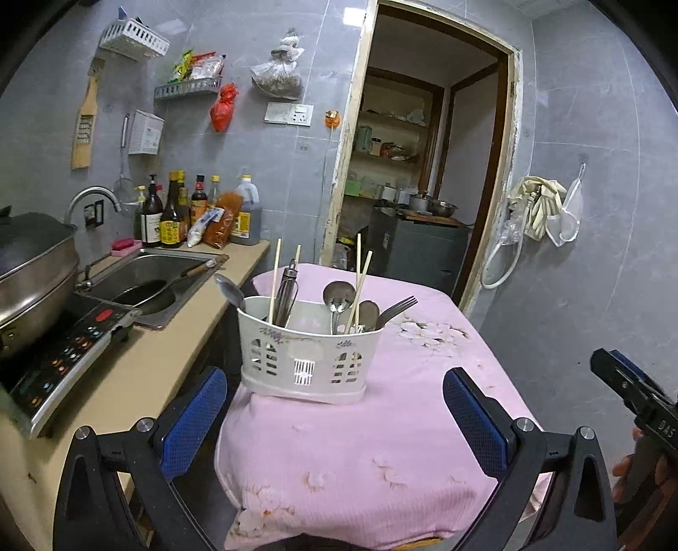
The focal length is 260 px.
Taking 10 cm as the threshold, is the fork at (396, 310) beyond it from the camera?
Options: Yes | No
Yes
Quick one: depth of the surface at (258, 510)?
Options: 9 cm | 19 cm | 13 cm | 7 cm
19 cm
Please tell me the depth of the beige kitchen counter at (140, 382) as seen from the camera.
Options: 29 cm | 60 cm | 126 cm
29 cm
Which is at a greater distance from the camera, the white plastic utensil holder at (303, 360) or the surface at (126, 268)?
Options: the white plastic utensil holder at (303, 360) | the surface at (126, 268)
the surface at (126, 268)
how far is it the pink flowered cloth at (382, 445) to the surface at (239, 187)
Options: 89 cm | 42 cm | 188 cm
89 cm
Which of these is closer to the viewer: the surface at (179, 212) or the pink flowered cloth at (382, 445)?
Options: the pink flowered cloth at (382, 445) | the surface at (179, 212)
the pink flowered cloth at (382, 445)
